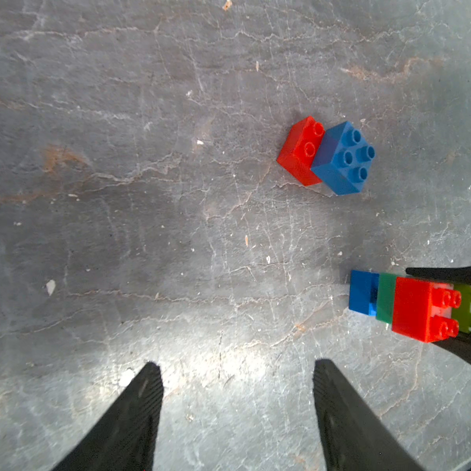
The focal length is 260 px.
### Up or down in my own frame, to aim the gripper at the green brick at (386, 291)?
down

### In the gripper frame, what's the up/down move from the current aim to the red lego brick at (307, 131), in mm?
up by 63

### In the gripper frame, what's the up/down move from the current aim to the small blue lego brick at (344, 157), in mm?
up by 52

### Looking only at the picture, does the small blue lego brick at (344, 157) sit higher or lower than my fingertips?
higher

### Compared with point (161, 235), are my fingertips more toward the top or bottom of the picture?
bottom

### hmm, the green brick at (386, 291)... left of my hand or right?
right

